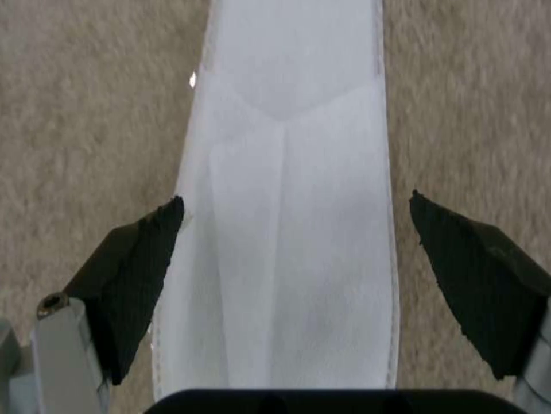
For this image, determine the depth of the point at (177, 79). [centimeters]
14.4
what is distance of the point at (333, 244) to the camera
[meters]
0.133
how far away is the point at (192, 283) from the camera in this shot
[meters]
0.137
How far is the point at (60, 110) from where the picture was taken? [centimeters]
14.6
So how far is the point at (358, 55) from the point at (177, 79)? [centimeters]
9.3
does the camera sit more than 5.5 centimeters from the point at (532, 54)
yes
